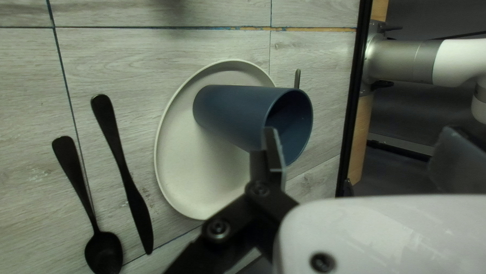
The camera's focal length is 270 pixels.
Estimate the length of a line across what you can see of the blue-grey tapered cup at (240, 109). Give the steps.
Real size: about 15.9 cm
Opposite edges: (197, 94), (310, 133)
Size in the image = sqrt((310 - 197)^2 + (133 - 94)^2) = 120 px
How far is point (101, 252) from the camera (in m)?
0.336
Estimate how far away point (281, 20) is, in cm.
46.3
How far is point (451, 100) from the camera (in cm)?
83.6
